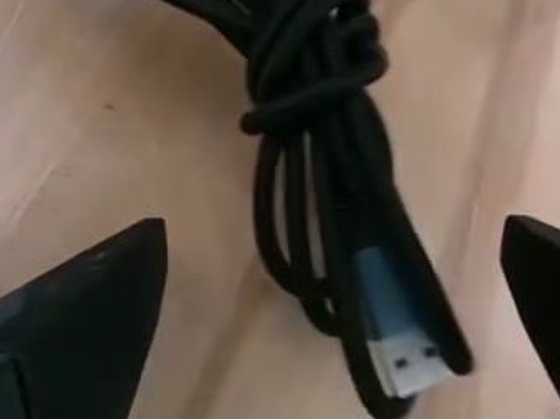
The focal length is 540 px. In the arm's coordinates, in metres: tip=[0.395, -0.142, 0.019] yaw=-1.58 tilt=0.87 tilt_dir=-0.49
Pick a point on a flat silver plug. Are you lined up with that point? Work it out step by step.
Flat silver plug: at (399, 357)
Going straight down, the gripper lands at: (327, 246)
Offset right in the picture ~ 0.016 m
Offset up in the picture ~ -0.021 m
Picture right, in the arm's axes = (cos(yaw), sin(yaw)) = (cos(-1.58), sin(-1.58)) = (-0.009, -1.000)
Picture up, in the arm's axes = (-sin(yaw), cos(yaw)) = (1.000, -0.009)
Move = offset right * picture right + offset up * picture up = 0.016 * (-0.009, -1.000) + (-0.021) * (1.000, -0.009) = (-0.021, -0.016) m
Target = tip + move = (0.395, -0.142) + (-0.021, -0.016) = (0.374, -0.158) m
Length of the move = sqrt((-0.021)**2 + (-0.016)**2) = 0.026 m
Lined up (within 0.02 m)? 0.026 >= 0.02, so no
